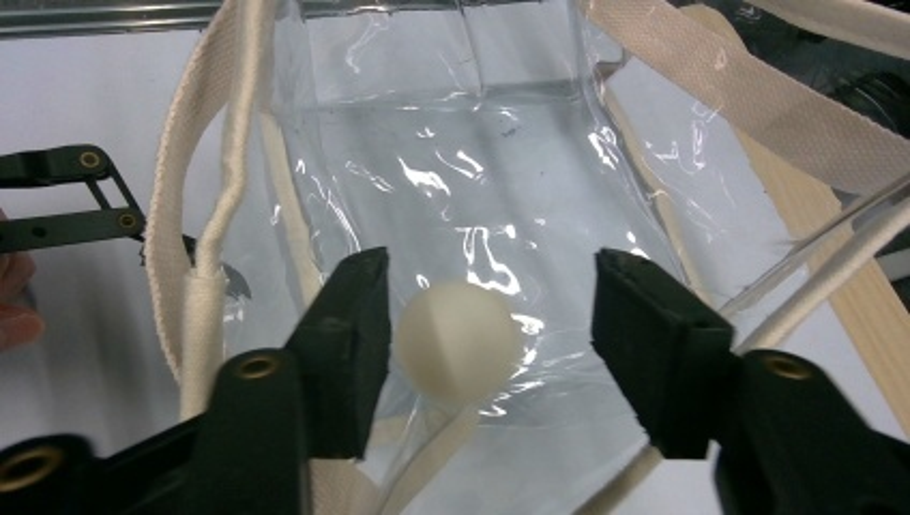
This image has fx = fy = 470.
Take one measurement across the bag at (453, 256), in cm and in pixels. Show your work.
Real size ≈ 14.9 cm
Endpoints: (149, 256), (870, 256)
Size in pixels = 870 - 149 = 721 px
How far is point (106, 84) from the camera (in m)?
0.270
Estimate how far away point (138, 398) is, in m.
0.221
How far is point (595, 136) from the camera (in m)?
0.337
